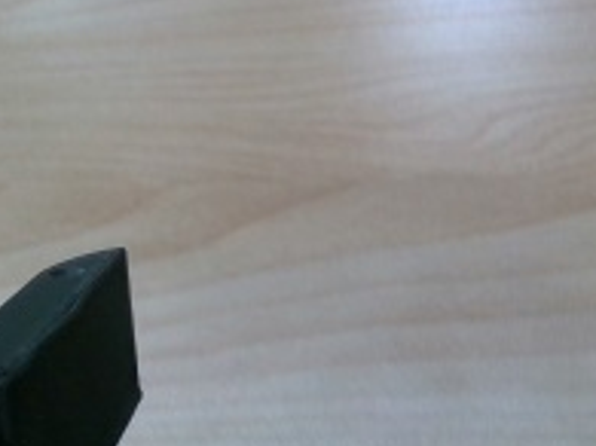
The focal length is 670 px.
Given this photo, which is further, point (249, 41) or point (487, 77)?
point (249, 41)

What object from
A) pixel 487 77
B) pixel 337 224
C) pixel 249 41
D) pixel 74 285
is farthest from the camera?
pixel 249 41

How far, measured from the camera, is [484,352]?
156 mm

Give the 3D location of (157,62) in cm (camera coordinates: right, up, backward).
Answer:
(-4.7, 5.4, -23.0)

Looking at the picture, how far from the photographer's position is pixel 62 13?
253mm

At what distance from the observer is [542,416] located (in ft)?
0.48

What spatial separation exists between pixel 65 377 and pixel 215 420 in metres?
0.08

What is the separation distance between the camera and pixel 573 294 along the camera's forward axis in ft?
0.53

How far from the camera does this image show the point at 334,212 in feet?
0.61

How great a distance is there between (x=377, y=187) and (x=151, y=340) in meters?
0.07

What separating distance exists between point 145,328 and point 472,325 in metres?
0.08

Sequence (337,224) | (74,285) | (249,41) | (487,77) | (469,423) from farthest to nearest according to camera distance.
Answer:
(249,41) → (487,77) → (337,224) → (469,423) → (74,285)

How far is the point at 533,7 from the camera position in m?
0.22

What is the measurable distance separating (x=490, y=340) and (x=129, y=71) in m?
0.15

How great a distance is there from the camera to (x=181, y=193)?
196 mm

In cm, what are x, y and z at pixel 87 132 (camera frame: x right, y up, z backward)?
(-6.6, 2.8, -21.5)

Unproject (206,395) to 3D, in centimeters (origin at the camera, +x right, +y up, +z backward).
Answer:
(-2.2, -4.2, -16.0)

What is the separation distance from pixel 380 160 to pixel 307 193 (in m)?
0.02

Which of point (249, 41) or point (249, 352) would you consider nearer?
point (249, 352)

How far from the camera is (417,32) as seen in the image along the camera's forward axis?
0.22 metres

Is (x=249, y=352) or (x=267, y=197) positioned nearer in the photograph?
(x=249, y=352)

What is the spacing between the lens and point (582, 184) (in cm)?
17.9

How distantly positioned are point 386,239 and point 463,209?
2.3 centimetres
